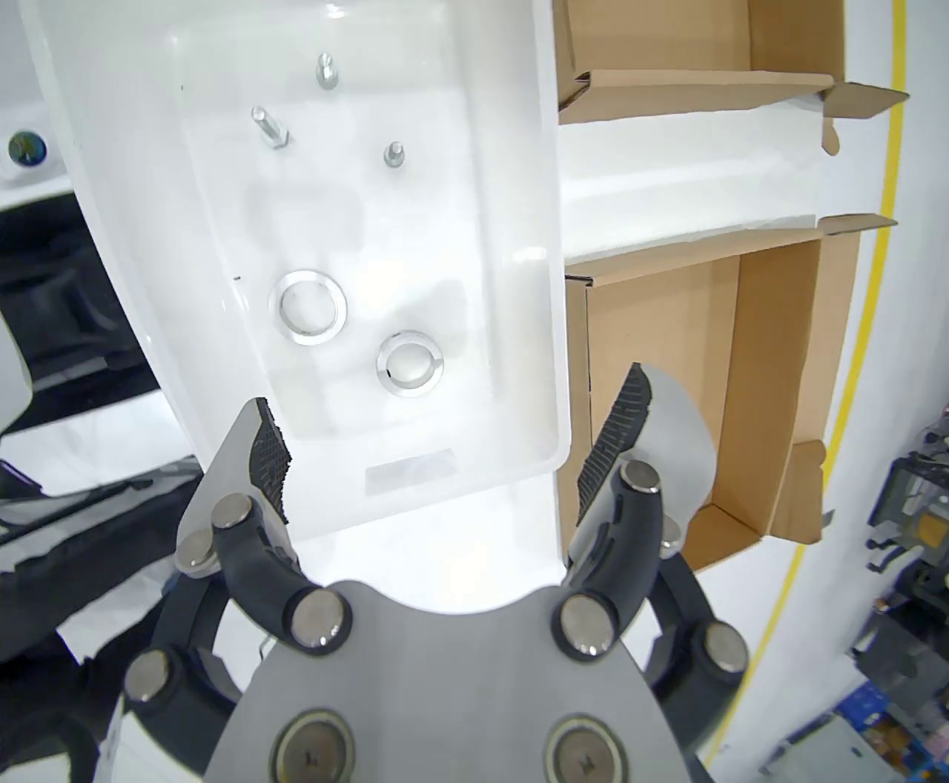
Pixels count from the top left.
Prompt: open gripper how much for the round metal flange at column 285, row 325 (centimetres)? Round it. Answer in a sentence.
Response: Width-wise, the round metal flange at column 285, row 325 comes in at 5 cm.

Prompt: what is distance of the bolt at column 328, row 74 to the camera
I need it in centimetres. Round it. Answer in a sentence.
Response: The z-distance from the camera to the bolt at column 328, row 74 is 19 cm.

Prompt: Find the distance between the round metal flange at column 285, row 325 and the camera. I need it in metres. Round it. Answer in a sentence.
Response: The round metal flange at column 285, row 325 lies at roughly 0.24 m from the camera.

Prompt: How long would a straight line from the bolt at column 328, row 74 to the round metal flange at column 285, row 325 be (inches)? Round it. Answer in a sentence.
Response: From the bolt at column 328, row 74 to the round metal flange at column 285, row 325 it is 6 in.

